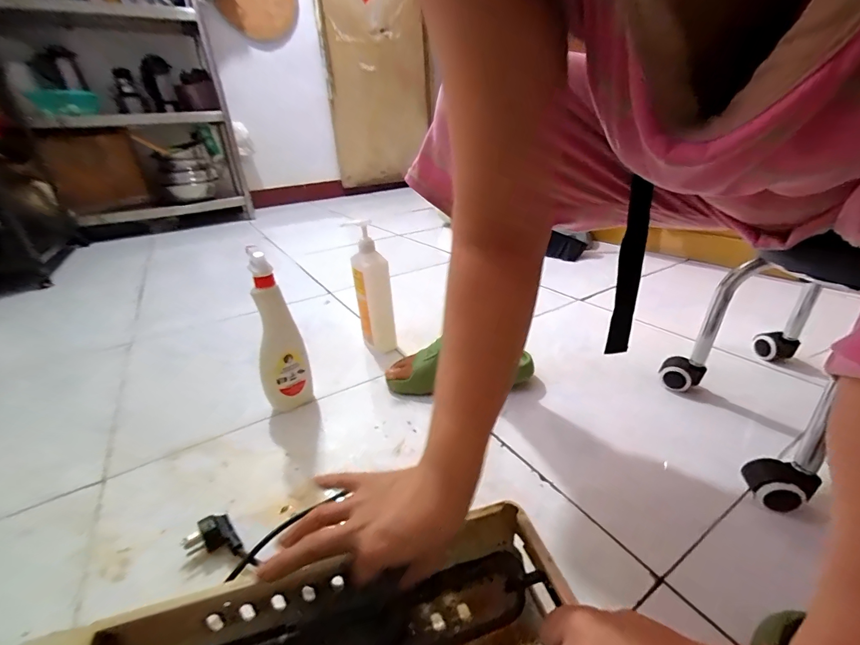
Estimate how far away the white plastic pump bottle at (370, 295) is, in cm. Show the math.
Endpoints: (361, 220), (385, 353)
Physical size ~ 26.8 cm
Apparent size = sqrt((385 - 361)**2 + (353 - 220)**2) = 135 px
Focal length ~ 380 px
Depth = focal length * physical size / apparent size = 380 * 26.8 / 135 = 75.4 cm
